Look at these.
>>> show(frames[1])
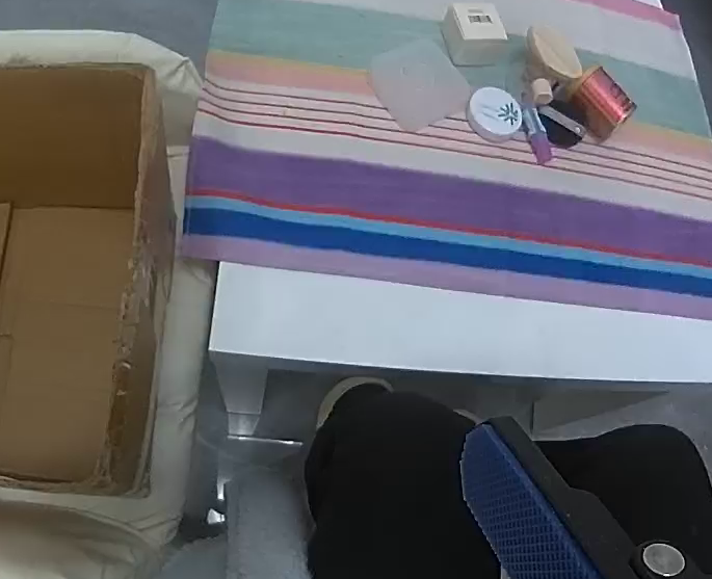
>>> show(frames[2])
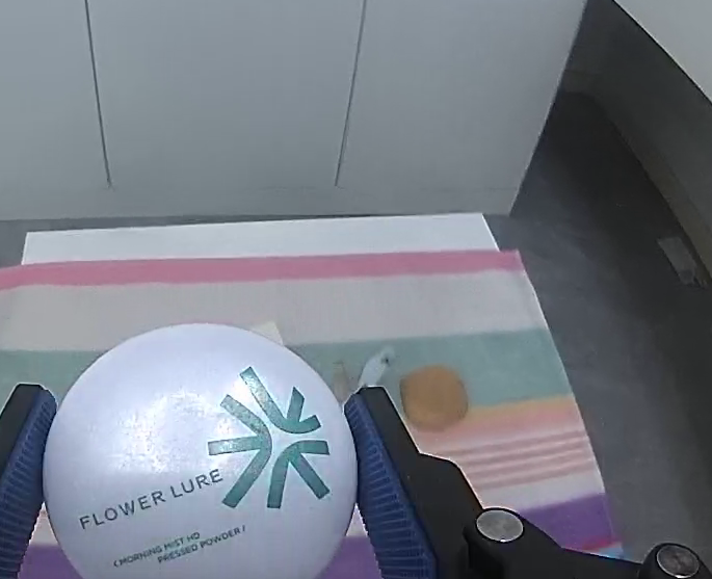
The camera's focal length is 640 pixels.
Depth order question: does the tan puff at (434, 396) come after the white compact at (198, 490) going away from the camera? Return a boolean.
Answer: True
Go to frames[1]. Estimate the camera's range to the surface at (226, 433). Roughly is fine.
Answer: 94 centimetres
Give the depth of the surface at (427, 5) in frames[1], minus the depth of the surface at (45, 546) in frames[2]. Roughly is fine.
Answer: 23 centimetres
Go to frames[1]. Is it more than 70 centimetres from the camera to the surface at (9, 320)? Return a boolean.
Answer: False
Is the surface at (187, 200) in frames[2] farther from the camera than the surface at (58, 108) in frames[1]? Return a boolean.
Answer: True
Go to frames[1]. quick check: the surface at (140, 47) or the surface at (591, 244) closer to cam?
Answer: The surface at (140, 47)
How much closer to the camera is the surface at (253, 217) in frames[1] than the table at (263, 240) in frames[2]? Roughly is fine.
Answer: 14 centimetres
